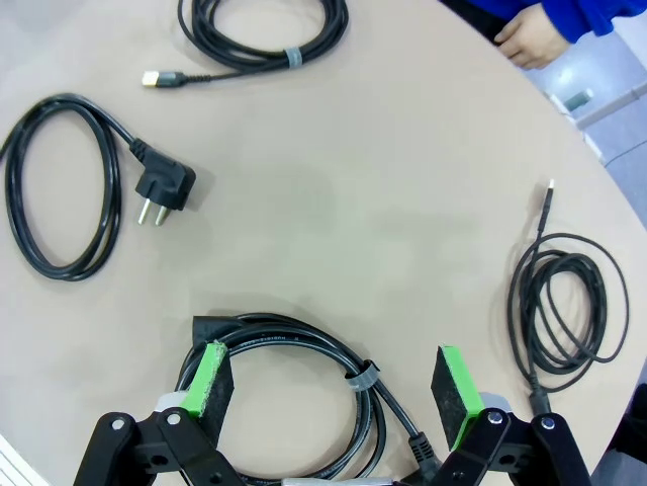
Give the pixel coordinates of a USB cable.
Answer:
[290, 57]

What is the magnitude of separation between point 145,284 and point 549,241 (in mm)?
347

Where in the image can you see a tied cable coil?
(356, 378)

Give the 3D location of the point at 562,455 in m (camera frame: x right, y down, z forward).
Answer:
(0.061, 0.052, 0.070)

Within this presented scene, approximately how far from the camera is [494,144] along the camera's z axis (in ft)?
0.986

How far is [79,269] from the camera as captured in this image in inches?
8.69

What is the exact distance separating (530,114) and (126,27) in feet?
1.313

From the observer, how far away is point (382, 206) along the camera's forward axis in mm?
274

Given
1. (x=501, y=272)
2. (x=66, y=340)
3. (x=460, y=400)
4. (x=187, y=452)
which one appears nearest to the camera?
(x=187, y=452)

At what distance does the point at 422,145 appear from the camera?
286 mm

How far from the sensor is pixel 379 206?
273 millimetres

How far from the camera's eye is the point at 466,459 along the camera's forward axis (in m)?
0.074

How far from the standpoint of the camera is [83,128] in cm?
23.9

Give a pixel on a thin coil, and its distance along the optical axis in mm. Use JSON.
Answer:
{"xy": [522, 303], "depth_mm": 282}

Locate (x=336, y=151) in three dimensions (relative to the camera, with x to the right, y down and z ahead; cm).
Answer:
(0.9, -7.7, 27.2)

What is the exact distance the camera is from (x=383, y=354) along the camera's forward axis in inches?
10.28

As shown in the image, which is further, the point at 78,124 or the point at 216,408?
the point at 78,124

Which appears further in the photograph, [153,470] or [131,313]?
[131,313]

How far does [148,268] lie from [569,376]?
0.388 metres

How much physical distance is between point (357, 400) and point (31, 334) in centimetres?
25.7
